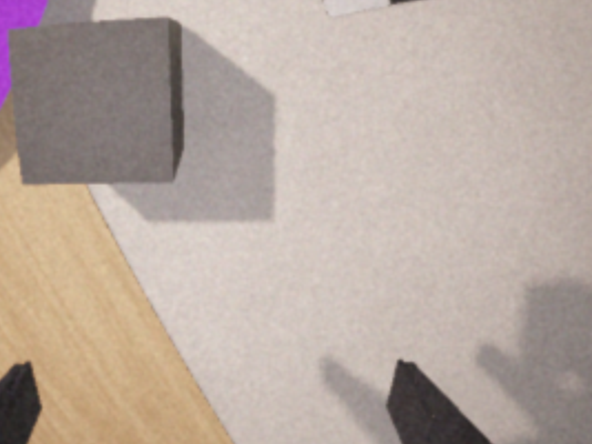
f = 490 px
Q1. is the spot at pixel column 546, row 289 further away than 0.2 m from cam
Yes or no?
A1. yes

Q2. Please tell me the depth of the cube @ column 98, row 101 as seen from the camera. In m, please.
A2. 0.135 m

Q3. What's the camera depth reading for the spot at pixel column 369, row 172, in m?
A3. 0.214 m

